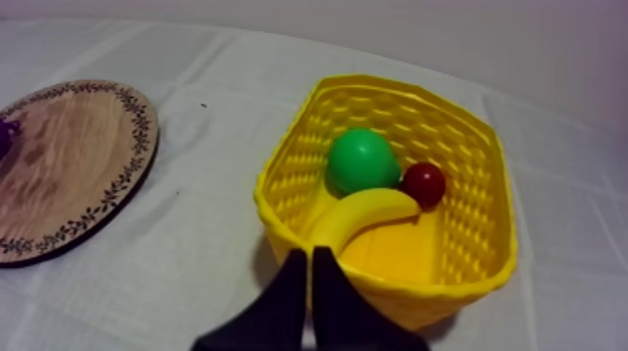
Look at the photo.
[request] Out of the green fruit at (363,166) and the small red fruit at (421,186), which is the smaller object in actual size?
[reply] The small red fruit
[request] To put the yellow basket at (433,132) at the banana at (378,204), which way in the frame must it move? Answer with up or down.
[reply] Down
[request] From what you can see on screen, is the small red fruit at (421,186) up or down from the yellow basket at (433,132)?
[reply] Down
